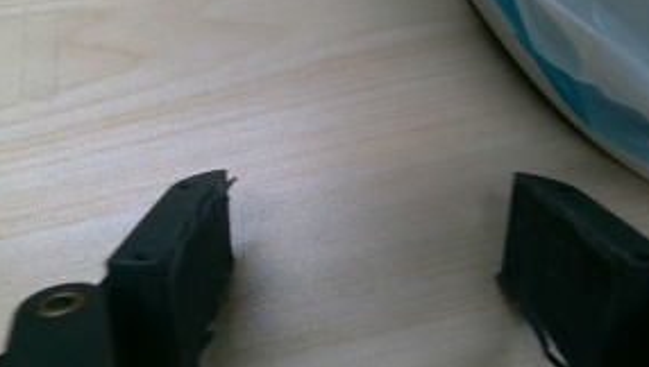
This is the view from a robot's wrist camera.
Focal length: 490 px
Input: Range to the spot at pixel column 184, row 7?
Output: The spot at pixel column 184, row 7 sits about 0.155m away.
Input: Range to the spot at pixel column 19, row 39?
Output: The spot at pixel column 19, row 39 sits about 0.148m away.
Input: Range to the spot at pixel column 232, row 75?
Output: The spot at pixel column 232, row 75 sits about 0.140m away.
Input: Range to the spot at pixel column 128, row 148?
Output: The spot at pixel column 128, row 148 sits about 0.128m away.
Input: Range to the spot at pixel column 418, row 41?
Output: The spot at pixel column 418, row 41 sits about 0.148m away.
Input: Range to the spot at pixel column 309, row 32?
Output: The spot at pixel column 309, row 32 sits about 0.149m away.
